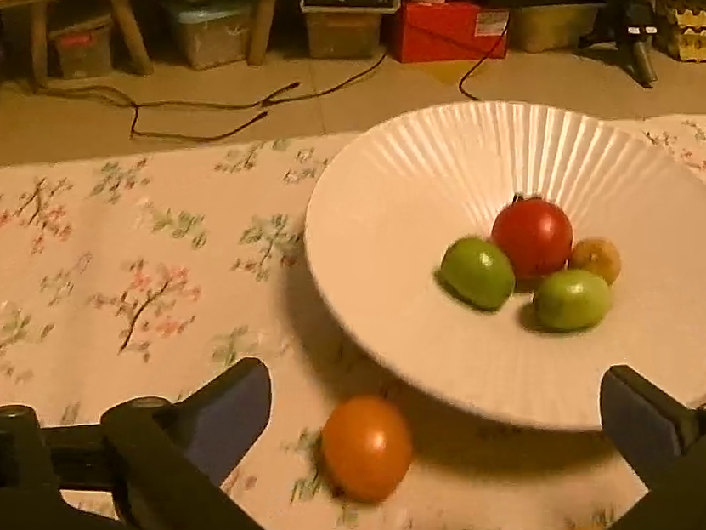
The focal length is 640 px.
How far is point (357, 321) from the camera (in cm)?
23.3
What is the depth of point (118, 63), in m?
1.11
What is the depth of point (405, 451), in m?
0.22
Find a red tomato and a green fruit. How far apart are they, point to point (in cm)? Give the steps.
Red tomato: at (532, 230), depth ~ 29.0 cm
Green fruit: at (476, 272), depth ~ 27.8 cm
Offset in the image plane ~ 3.2 cm
Depth offset = 29.0 - 27.8 = 1.2 cm
Straight-line distance = sqrt(offset in the image plane**2 + depth offset**2) = sqrt(3.2**2 + 1.2**2) = 3.4 cm
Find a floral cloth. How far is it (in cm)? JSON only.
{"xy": [70, 291], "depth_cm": 26.9}
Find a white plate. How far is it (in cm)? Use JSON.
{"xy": [423, 179], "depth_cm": 32.7}
